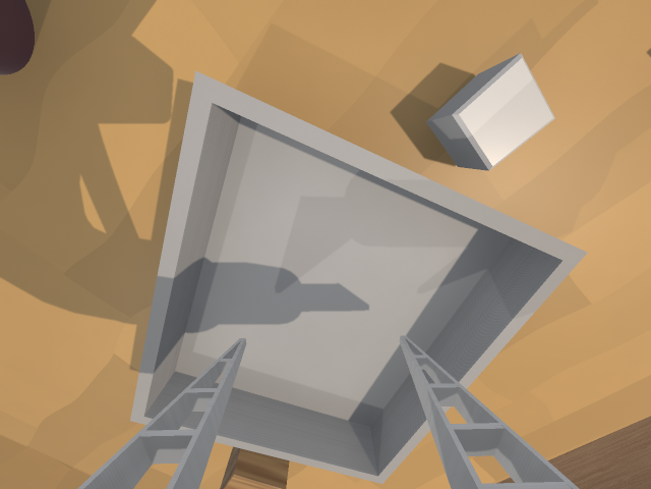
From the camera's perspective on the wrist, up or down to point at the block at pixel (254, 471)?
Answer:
down
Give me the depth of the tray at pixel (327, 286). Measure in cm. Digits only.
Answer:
15.8
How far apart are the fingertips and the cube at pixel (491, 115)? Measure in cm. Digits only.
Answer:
13.5
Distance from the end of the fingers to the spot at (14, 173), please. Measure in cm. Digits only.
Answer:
19.8
